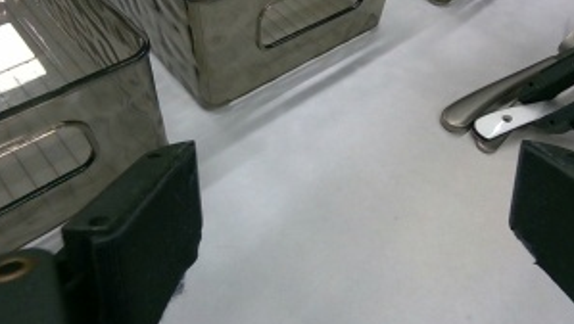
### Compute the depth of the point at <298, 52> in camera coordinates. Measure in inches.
approximately 9.9 in

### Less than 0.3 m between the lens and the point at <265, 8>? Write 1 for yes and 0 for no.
1

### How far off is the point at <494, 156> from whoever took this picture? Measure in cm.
approximately 23.7 cm

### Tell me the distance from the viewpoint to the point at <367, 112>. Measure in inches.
approximately 9.9 in

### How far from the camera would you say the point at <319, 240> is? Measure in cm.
approximately 20.2 cm

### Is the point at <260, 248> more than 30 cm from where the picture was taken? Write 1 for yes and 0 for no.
0

